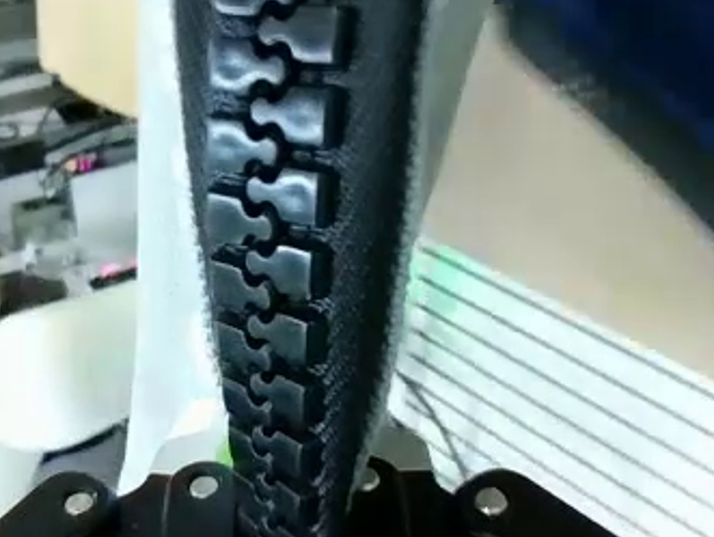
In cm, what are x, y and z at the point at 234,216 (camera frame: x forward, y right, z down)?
(8.0, -1.3, -0.5)

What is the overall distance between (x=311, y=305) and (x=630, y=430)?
57.3 centimetres

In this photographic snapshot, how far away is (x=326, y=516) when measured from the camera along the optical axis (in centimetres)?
9.6

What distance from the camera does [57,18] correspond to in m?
0.602

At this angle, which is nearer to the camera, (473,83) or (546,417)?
(473,83)

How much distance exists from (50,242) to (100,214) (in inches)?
7.09

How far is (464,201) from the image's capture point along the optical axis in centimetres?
46.4

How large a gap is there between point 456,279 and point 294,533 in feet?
1.968

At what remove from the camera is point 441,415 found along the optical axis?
764 mm

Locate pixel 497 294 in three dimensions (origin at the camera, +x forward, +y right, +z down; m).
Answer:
(0.661, 0.119, 0.023)

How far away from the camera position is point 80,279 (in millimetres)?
2357

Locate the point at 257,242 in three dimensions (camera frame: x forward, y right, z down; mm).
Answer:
(81, -10, -3)

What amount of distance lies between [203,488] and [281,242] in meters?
0.047

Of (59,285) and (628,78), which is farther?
(59,285)

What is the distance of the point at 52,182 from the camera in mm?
2208

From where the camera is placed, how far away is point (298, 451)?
0.299ft

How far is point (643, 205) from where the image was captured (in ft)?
1.222

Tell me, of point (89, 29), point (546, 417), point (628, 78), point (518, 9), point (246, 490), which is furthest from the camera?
point (546, 417)

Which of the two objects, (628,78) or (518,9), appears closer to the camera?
(628,78)

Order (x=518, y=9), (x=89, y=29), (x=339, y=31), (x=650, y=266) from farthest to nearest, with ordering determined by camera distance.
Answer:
(x=89, y=29)
(x=650, y=266)
(x=518, y=9)
(x=339, y=31)

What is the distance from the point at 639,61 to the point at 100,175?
216.9 cm

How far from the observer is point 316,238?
0.079 m

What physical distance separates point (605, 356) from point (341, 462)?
1.770 feet
